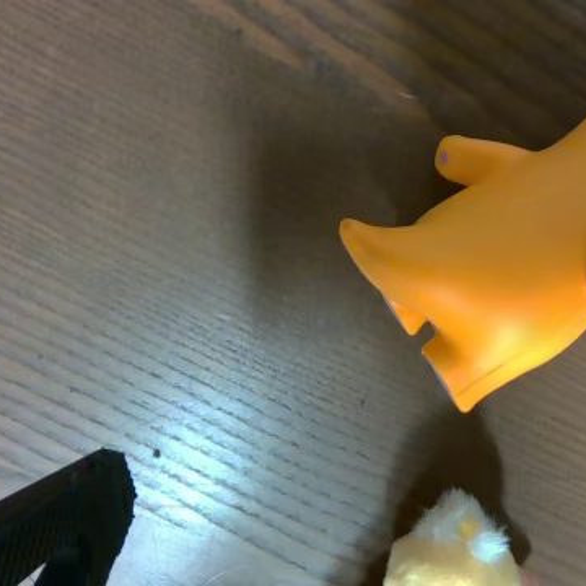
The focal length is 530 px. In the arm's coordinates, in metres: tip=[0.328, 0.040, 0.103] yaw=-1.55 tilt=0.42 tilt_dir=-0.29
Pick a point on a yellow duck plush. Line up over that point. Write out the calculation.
Yellow duck plush: pixel (454, 552)
Spot straight below the gripper: (330, 363)
Offset right in the image ≈ 0.038 m
Offset up in the image ≈ -0.056 m
Image right, in the arm's axes = (cos(yaw), sin(yaw)) = (cos(-1.55), sin(-1.55)) = (0.021, -1.000)
Image up, in the arm's axes = (-sin(yaw), cos(yaw)) = (1.000, 0.021)
Move = offset right × image right + offset up × image up = 0.038 × (0.021, -1.000) + (-0.056) × (1.000, 0.021) = (-0.055, -0.039) m
Target = tip + move = (0.328, 0.040) + (-0.055, -0.039) = (0.273, 0.001) m
Distance to move = √((-0.055)² + (-0.039)²) = 0.067 m
Lined up before the move (within 0.02 m)? 0.067 ≥ 0.02, so no
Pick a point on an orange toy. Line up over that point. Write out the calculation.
Orange toy: pixel (544, 251)
Spot straight below the gripper: (330, 363)
Offset right in the image ≈ 0.057 m
Offset up in the image ≈ 0.043 m
Image right, in the arm's axes = (cos(yaw), sin(yaw)) = (cos(-1.55), sin(-1.55)) = (0.021, -1.000)
Image up, in the arm's axes = (-sin(yaw), cos(yaw)) = (1.000, 0.021)
Move = offset right × image right + offset up × image up = 0.057 × (0.021, -1.000) + 0.043 × (1.000, 0.021) = (0.044, -0.056) m
Target = tip + move = (0.328, 0.040) + (0.044, -0.056) = (0.372, -0.016) m
Distance to move = √(0.044² + (-0.056)²) = 0.071 m
Lined up before the move (within 0.02 m)? 0.071 ≥ 0.02, so no
